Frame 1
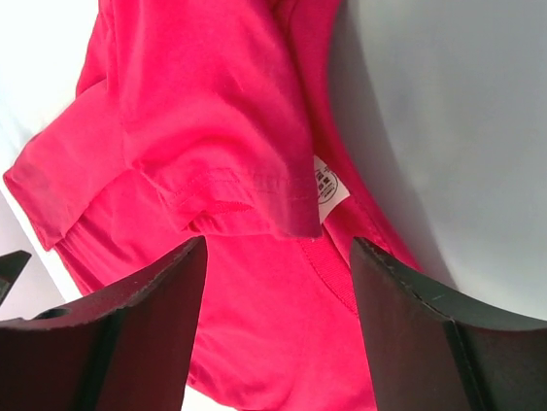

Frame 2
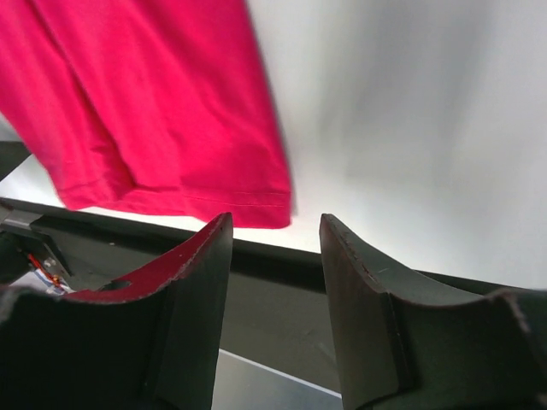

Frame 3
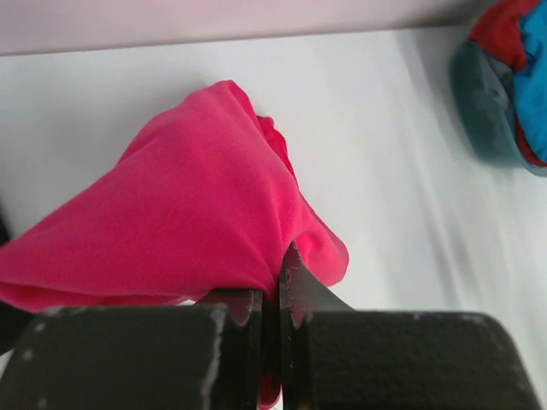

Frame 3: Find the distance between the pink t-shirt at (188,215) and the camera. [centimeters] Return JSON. {"value_cm": 10.1}
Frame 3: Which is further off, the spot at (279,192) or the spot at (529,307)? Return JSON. {"value": "spot at (529,307)"}
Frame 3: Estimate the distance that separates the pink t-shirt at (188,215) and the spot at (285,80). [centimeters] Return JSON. {"value_cm": 30.9}
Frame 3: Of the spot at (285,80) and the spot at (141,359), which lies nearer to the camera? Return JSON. {"value": "spot at (141,359)"}
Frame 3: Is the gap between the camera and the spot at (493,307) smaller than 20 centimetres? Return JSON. {"value": false}
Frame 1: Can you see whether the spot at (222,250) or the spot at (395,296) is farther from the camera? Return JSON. {"value": "spot at (222,250)"}
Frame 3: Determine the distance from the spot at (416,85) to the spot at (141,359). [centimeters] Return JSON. {"value_cm": 52.5}
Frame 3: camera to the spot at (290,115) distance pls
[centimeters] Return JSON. {"value_cm": 37.1}
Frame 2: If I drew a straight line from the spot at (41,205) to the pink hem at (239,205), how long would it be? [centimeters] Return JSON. {"value_cm": 28.8}
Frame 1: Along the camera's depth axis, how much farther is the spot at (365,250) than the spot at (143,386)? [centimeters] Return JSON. {"value_cm": 4.4}
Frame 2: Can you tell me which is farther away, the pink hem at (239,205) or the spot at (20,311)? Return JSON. {"value": "pink hem at (239,205)"}
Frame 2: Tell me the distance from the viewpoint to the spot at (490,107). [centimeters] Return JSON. {"value_cm": 12.2}
